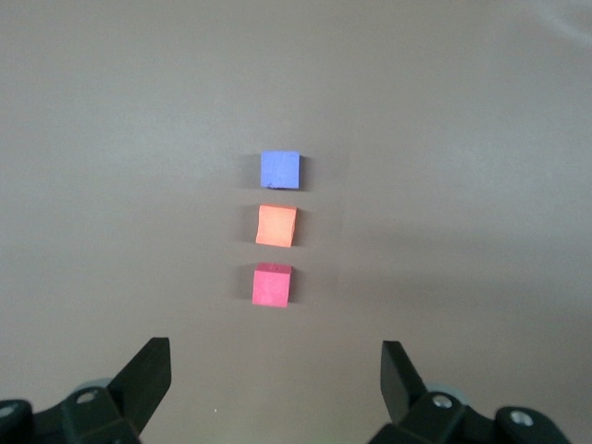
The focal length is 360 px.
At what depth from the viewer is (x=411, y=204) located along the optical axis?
642 mm

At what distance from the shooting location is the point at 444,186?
637mm

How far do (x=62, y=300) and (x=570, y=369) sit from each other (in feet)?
3.183

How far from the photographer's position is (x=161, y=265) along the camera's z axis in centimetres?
66.2

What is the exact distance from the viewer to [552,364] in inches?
26.50

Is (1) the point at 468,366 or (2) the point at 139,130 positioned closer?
(2) the point at 139,130

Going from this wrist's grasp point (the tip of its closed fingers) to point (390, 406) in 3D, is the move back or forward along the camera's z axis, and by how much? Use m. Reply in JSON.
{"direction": "back", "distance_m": 0.032}

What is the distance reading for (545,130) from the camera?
0.623 metres

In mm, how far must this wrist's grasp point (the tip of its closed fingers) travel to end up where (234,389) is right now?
595

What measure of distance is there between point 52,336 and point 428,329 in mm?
716

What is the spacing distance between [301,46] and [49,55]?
0.439 metres

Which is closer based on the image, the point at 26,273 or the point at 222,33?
the point at 222,33

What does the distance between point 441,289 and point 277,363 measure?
33.8cm

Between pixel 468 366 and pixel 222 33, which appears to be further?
pixel 468 366

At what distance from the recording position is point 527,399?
2.237 ft

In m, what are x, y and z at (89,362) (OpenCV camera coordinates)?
(-0.405, 0.263, 0.687)

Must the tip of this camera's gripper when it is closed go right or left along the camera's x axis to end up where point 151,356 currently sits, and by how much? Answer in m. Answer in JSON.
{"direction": "left", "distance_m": 0.045}

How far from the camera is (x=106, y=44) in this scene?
61.7 cm

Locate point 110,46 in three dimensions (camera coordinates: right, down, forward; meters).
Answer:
(-0.327, -0.311, 0.617)

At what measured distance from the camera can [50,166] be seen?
0.643 m

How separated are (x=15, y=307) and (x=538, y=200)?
990mm

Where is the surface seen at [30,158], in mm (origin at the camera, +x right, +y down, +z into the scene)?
(-484, -122, 642)

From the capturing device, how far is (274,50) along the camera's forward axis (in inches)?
24.17

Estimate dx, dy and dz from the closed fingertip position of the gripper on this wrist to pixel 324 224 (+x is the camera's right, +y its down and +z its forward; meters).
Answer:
(0.056, -0.065, 0.485)

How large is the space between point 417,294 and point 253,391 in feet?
1.191
